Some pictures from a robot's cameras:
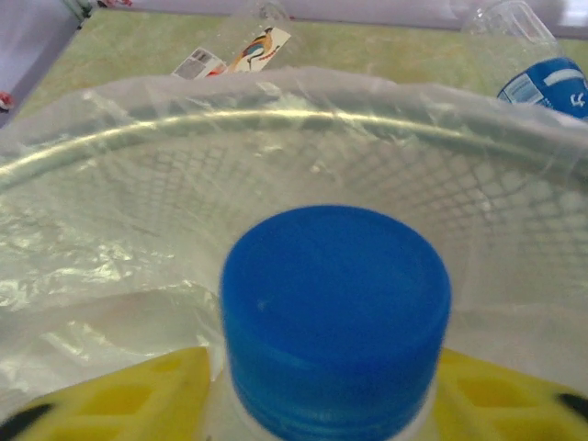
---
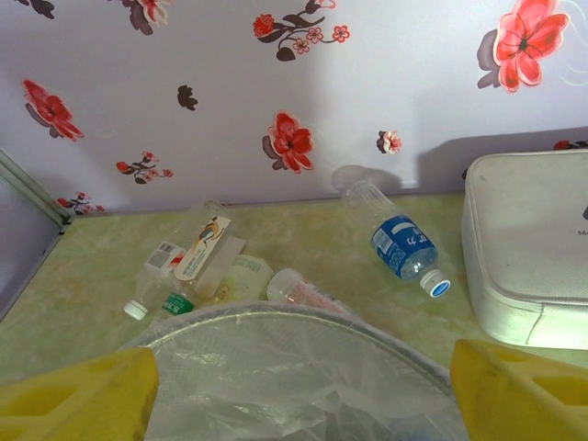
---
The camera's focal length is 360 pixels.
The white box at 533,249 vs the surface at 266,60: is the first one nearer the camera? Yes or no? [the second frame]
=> Yes
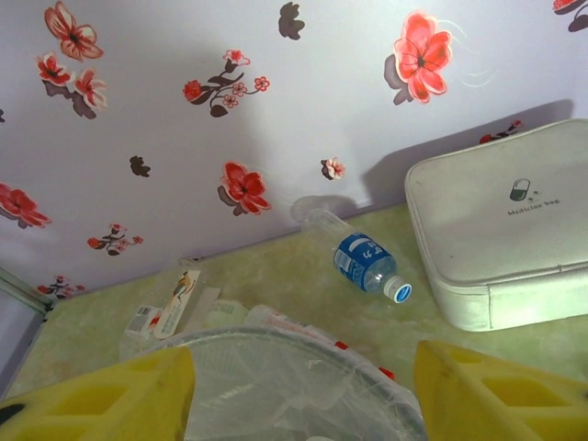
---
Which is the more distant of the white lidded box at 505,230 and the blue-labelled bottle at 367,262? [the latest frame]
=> The blue-labelled bottle
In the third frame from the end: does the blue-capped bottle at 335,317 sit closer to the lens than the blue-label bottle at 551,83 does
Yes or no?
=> Yes
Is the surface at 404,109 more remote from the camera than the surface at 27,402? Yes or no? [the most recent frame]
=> Yes
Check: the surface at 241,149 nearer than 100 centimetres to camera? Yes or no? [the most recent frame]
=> Yes
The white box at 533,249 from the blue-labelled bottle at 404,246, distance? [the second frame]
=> 14.0 centimetres
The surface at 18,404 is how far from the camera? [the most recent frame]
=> 6.5 centimetres
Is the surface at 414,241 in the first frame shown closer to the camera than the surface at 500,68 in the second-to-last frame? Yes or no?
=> Yes
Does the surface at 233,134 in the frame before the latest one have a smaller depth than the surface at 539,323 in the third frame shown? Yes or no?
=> No
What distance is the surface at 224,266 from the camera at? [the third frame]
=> 67.7 centimetres
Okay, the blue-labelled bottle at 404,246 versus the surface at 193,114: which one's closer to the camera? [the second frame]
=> The blue-labelled bottle at 404,246
